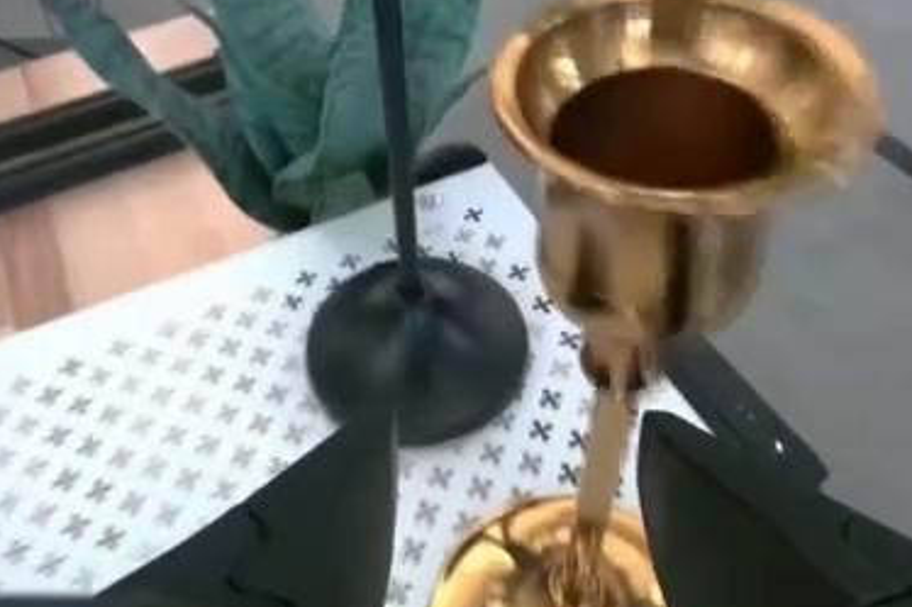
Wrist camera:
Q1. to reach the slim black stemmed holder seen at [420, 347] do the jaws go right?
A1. no

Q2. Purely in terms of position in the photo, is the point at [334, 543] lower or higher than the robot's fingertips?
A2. lower

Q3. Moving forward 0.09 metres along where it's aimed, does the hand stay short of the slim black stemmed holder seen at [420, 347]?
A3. yes

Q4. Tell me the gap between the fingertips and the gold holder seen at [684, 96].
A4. 0.051 metres

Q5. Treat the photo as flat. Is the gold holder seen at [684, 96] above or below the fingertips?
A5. above

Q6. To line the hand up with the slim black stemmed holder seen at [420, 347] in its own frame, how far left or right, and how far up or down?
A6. 0.018 metres left; 0.036 metres down

